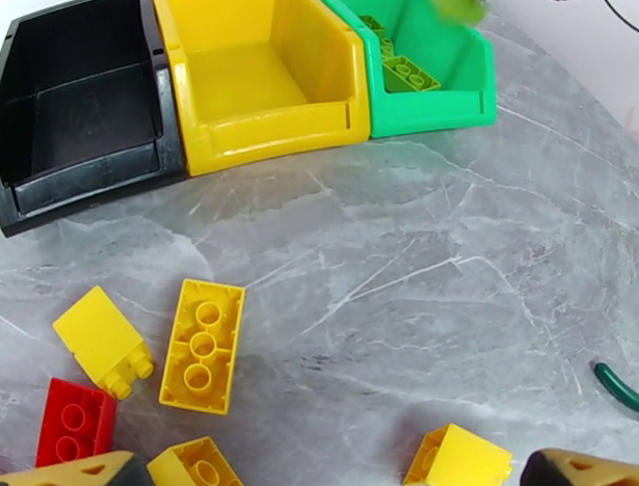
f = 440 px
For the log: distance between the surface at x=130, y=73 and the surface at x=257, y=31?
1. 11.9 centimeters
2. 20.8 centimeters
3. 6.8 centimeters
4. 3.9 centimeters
1
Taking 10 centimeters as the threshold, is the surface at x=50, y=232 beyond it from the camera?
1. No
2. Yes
2
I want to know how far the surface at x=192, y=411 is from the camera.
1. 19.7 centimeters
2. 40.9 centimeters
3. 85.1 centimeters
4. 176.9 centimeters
1
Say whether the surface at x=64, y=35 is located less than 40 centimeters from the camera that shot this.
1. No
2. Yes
2
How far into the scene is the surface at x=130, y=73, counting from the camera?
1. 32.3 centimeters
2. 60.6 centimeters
1
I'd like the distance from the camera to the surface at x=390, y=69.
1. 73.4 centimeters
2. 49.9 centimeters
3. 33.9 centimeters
3
